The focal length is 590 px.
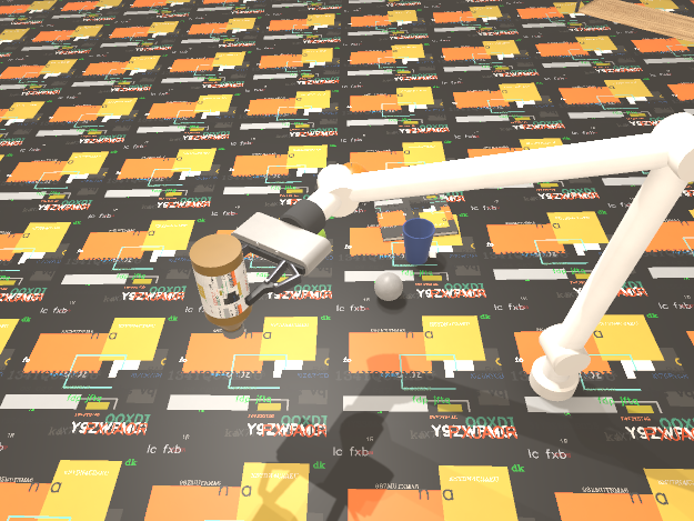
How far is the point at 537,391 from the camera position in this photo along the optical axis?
1.019m

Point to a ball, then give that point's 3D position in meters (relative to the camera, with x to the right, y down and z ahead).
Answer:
(389, 287), at (0.081, 0.052, 1.150)

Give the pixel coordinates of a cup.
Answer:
[418,246]

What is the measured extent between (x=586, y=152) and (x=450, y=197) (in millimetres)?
679

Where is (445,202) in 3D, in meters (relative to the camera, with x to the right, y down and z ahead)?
(0.230, -0.136, 1.395)

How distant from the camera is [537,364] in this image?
1028 millimetres

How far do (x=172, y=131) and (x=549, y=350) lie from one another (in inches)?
47.97

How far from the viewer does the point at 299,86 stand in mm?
1861

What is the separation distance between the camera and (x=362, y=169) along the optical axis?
4.592 feet

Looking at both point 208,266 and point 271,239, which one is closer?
point 208,266

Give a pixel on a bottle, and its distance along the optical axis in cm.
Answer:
(222,281), 70.1 cm

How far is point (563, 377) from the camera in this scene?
992 mm

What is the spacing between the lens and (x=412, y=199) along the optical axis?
1.408 m

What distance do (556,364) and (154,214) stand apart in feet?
3.159

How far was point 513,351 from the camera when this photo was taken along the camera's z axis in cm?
109.3

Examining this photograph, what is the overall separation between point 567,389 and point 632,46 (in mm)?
1449

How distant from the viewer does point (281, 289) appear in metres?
0.758

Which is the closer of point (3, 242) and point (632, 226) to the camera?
point (632, 226)

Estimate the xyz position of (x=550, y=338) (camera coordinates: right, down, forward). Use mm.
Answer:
(326, 125, 970)

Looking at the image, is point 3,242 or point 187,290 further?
point 3,242
